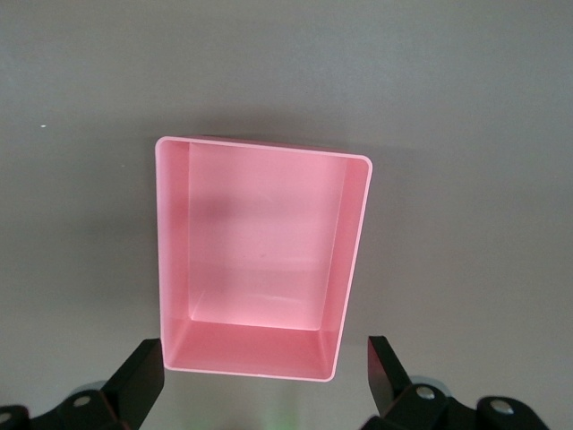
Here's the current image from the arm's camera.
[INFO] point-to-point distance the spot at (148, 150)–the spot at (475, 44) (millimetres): 452
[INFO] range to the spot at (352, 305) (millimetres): 565
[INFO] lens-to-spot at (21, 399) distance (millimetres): 632
